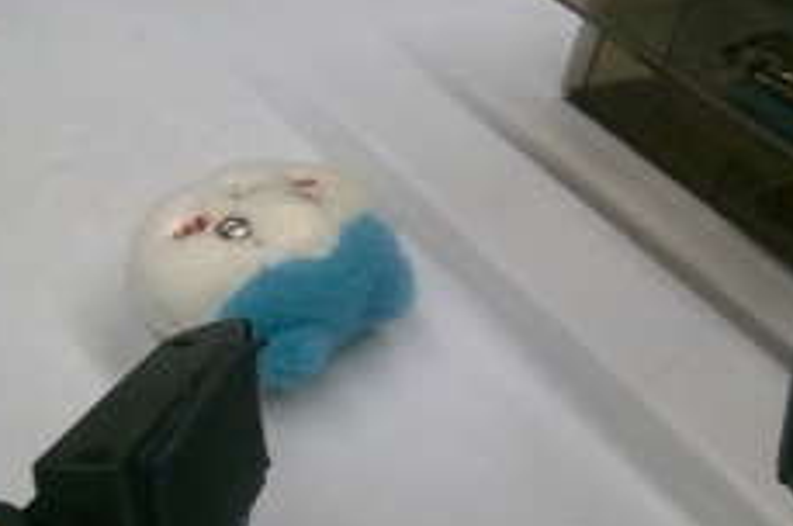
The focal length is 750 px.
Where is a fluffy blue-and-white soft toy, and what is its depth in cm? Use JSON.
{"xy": [268, 250], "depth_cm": 16.6}
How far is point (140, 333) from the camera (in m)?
0.18
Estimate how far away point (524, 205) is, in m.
0.26
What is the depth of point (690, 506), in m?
0.18
